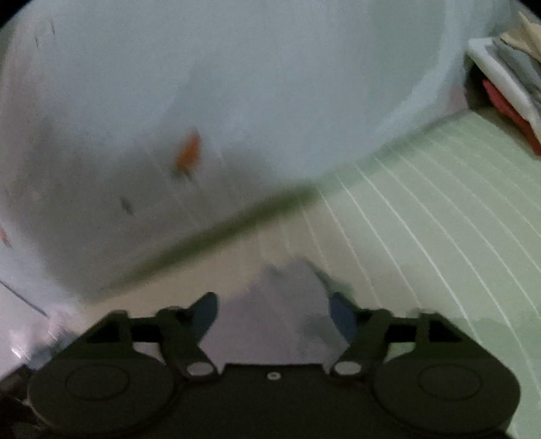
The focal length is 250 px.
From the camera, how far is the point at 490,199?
0.201 metres

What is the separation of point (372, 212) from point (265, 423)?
26.3 centimetres

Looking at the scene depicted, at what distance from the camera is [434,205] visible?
23.4 cm

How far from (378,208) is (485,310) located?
0.163 metres

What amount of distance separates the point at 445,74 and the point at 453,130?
142 millimetres

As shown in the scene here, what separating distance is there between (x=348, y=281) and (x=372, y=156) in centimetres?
18.7

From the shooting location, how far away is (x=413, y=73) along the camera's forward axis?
11.45 inches

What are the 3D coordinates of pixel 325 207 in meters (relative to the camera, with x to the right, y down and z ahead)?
(0.062, -0.031, 0.304)

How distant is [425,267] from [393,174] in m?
0.134

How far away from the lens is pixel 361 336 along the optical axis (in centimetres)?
7.3

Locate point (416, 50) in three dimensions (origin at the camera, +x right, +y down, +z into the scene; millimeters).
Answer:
(211, -273, 258)

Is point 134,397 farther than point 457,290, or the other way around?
point 457,290

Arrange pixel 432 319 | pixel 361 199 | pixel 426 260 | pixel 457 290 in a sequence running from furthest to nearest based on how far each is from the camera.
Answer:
pixel 361 199, pixel 426 260, pixel 457 290, pixel 432 319

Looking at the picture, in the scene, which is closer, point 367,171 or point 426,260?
point 426,260

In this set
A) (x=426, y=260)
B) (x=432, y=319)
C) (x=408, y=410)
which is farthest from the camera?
(x=426, y=260)

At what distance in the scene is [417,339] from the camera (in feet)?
0.222

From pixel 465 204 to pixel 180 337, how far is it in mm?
284

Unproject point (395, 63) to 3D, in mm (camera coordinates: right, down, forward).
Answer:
(173, -244, 272)

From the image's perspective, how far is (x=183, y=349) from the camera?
0.065 m

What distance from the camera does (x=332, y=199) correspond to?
1.009ft

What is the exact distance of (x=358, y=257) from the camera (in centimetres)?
24.5

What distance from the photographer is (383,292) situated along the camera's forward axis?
212 mm

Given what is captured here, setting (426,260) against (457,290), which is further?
(426,260)
